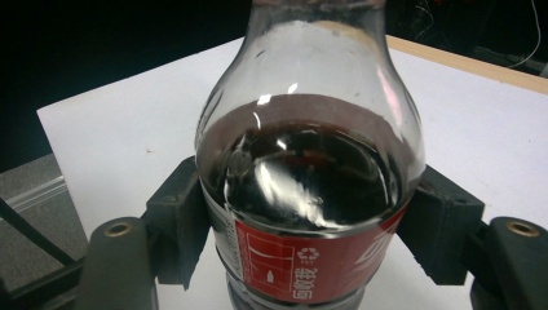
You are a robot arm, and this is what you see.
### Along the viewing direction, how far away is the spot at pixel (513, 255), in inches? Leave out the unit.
2.2

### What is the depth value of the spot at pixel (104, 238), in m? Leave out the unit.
0.062

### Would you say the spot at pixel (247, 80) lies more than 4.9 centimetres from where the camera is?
yep

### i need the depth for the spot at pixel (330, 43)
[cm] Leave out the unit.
5.7

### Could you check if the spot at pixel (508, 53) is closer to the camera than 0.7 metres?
nope

